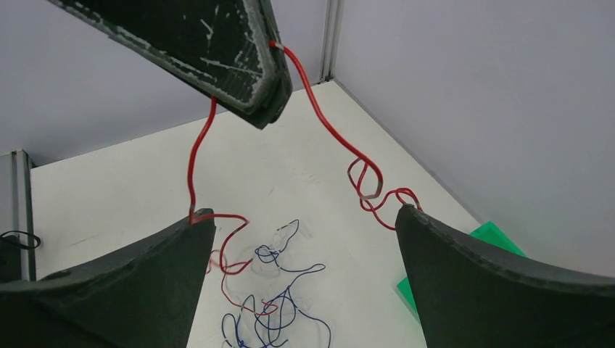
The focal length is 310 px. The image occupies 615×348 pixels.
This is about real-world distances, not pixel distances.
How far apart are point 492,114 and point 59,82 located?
776 mm

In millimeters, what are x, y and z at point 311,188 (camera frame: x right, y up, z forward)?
(7, -24, 620)

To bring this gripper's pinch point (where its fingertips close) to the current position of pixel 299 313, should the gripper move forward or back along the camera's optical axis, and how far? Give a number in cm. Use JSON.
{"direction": "forward", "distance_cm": 32.0}

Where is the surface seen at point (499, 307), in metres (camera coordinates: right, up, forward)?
(0.044, -0.030, 0.071)

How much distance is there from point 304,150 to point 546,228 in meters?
0.459

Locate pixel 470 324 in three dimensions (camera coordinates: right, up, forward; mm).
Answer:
(44, -40, 84)

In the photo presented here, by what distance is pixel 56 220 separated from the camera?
537mm

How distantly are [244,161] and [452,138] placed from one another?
41.8 cm

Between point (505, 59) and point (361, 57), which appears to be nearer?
point (505, 59)

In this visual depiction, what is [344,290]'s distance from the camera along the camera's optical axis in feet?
1.628

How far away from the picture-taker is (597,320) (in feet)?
0.165

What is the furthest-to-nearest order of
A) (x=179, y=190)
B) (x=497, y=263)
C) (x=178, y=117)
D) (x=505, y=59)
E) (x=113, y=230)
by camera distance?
(x=178, y=117) > (x=179, y=190) > (x=113, y=230) > (x=505, y=59) > (x=497, y=263)

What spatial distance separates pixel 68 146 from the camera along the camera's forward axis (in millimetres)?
667

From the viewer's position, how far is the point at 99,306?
6.8 centimetres

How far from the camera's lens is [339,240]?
0.551 m

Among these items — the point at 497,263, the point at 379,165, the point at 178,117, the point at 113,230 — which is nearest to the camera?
the point at 497,263

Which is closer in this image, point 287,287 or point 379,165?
point 287,287

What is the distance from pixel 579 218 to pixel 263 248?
487 mm

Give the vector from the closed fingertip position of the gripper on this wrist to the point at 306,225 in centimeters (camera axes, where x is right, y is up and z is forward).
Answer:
(-0.2, -7.0, 41.6)

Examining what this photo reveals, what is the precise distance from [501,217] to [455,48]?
316 mm

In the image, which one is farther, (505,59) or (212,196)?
(212,196)

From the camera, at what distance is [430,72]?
59.9 centimetres

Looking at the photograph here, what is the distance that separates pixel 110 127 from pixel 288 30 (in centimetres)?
46.1

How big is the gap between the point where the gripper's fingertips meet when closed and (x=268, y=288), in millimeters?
380

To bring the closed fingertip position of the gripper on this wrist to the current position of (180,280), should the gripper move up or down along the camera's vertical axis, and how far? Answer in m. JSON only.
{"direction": "down", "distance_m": 0.019}

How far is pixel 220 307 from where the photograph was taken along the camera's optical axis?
46.6cm

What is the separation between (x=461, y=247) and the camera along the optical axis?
0.303 ft
